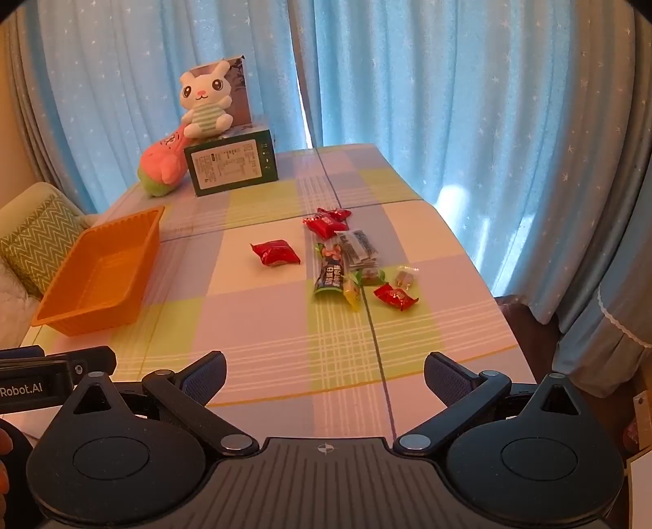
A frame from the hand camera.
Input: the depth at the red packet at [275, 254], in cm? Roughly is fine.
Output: About 44 centimeters.
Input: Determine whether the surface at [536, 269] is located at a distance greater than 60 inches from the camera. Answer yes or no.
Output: No.
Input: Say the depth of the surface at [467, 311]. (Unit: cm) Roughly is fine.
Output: About 36 centimeters.
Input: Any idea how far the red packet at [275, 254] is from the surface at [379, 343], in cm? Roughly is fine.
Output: About 20 centimeters.
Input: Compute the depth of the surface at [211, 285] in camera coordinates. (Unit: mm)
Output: About 437 millimeters.
